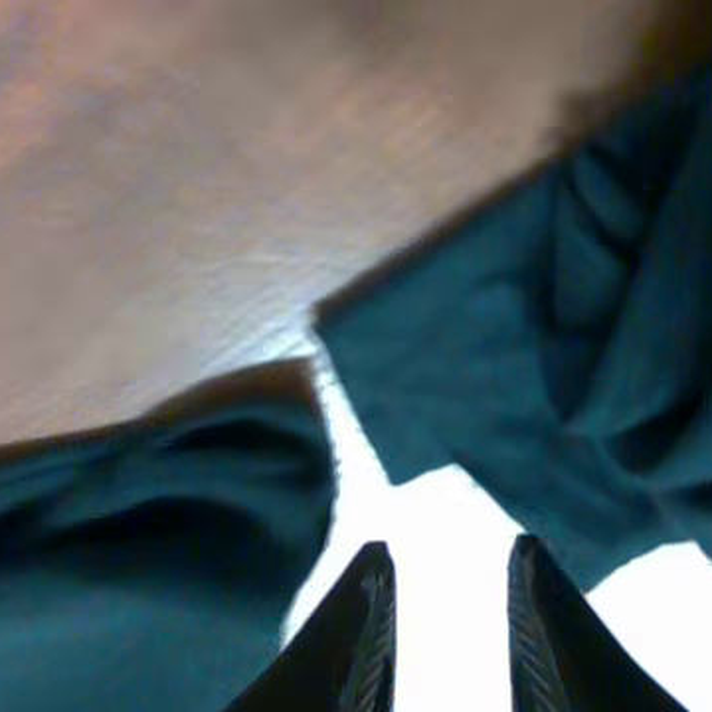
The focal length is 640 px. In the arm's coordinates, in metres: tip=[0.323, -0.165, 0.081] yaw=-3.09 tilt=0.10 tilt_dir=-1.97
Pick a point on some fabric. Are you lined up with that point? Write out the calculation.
Fabric: at (78, 582)
Going straight down, the gripper lands at: (435, 365)
Gap right in the picture ~ -0.110 m
Gap up in the picture ~ -0.067 m
Picture right, in the arm's axes = (cos(yaw), sin(yaw)) = (cos(-3.09), sin(-3.09)) = (-0.999, -0.052)
Picture up, in the arm's axes = (-sin(yaw), cos(yaw)) = (0.052, -0.999)
Move = gap right * picture right + gap up * picture up = -0.110 * (-0.999, -0.052) + (-0.067) * (0.052, -0.999) = (0.106, 0.073) m
Goal = tip + move = (0.323, -0.165) + (0.106, 0.073) = (0.429, -0.092) m
Length of the move = sqrt(0.106**2 + 0.073**2) = 0.129 m
Lined up (within 0.02 m)? 0.129 >= 0.02, so no
